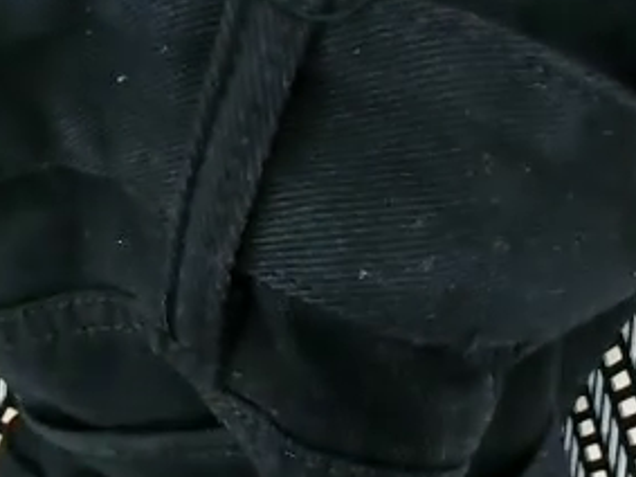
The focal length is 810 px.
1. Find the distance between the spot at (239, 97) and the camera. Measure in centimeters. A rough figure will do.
10 centimeters
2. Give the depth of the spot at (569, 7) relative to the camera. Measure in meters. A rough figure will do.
0.11 meters
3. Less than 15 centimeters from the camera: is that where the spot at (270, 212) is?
Yep
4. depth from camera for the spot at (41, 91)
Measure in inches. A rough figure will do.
4 inches
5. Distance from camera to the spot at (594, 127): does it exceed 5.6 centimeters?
Yep
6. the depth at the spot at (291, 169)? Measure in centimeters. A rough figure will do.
10 centimeters
